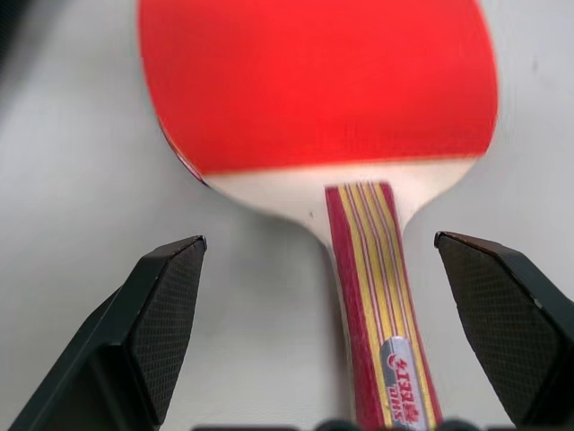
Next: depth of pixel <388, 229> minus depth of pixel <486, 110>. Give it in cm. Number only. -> -3
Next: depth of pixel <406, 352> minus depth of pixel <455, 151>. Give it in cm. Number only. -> -4
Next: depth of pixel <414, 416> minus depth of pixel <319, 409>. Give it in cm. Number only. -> -2
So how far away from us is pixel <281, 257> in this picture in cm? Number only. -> 14
